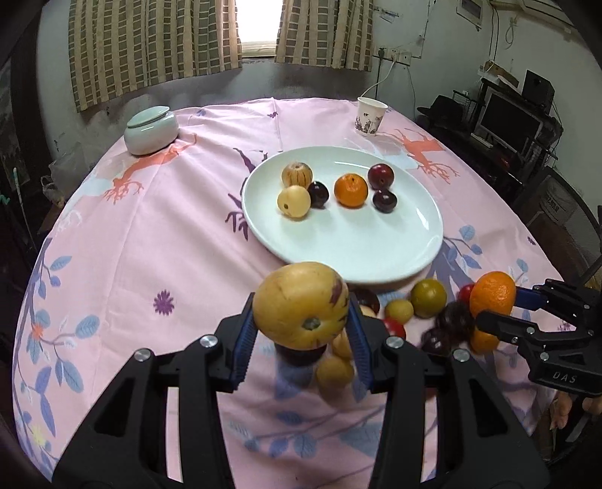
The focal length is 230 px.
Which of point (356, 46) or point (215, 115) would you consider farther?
point (356, 46)

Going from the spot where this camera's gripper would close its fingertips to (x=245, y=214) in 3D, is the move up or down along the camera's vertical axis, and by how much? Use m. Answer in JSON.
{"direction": "up", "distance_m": 0.061}

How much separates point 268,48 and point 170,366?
47.64 inches

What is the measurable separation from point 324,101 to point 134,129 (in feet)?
1.802

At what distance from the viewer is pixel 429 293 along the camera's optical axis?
19.0 centimetres

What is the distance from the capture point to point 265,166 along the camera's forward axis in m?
0.310

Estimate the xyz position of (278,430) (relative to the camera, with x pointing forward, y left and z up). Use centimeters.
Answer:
(13.1, 1.7, -14.7)

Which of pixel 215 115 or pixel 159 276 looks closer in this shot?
pixel 159 276

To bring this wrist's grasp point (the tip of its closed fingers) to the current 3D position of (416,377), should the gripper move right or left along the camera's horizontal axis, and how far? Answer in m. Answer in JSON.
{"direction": "right", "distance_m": 0.037}

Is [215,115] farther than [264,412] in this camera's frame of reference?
Yes

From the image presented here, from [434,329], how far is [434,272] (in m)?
0.088

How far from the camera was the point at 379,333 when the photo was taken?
0.277ft

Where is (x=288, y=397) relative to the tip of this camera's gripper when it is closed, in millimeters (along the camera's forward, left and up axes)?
(21, 9, -91)

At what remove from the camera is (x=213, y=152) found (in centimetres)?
39.9

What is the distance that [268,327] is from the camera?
0.301 ft

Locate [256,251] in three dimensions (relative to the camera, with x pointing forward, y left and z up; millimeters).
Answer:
(247, 48, -13)

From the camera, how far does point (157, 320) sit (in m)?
0.185

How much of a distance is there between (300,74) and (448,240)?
1.083m

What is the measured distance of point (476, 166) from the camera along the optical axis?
82.5cm

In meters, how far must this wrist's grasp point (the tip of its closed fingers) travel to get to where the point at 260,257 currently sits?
0.120

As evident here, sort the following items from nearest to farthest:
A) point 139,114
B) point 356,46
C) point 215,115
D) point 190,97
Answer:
point 139,114, point 215,115, point 356,46, point 190,97

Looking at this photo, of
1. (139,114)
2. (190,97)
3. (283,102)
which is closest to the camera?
(139,114)

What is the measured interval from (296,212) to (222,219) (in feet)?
0.305

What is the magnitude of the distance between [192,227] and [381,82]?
126.7cm

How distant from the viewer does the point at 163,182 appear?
0.330 m

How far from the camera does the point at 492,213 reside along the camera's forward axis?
313 mm

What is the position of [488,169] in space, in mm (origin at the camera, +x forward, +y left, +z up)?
(768, -866, 321)
